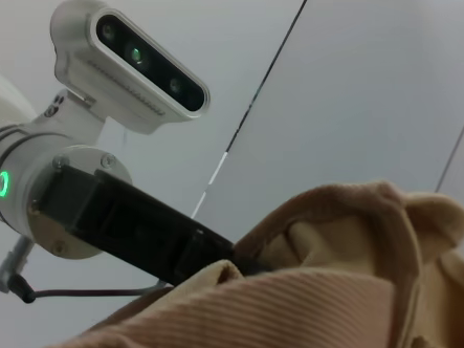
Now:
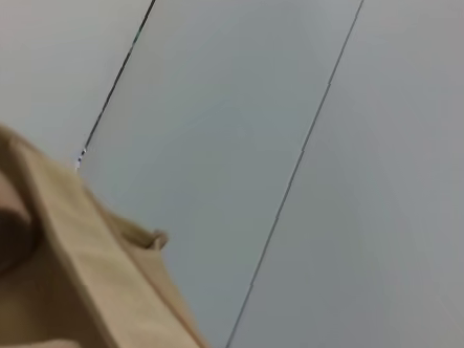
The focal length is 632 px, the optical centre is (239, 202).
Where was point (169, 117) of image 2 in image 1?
[286, 173]
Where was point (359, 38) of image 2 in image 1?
out of view
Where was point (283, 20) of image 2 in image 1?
[408, 80]
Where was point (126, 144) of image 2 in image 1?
[241, 197]
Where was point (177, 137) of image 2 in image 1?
[293, 193]
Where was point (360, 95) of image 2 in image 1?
out of view
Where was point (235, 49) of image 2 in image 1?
[356, 108]
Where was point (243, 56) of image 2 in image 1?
[365, 115]
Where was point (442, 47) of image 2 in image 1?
out of view
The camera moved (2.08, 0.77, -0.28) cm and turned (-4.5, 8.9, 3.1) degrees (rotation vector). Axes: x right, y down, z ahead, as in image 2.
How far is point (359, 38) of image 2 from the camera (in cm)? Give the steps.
In image 1: out of view, so can't triangulate
Estimated depth ≈ 75.6 cm
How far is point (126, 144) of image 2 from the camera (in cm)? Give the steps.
In image 1: (241, 197)
Lens distortion: small
With the camera's turn undone = (241, 197) rotated by (4.5, -8.9, -3.1) degrees = (140, 149)
Shift in x = 140 − 126 = 14 px
Pixels from centre = 140 − 239 = -99 px
Depth = (focal length × move right − pixels from centre × move ahead) / shift = (632 × 2.08 − (-99) × (-0.28)) / 14 = (1314.56 − 27.72) / 14 = 1286.84 / 14 = 91.9 cm
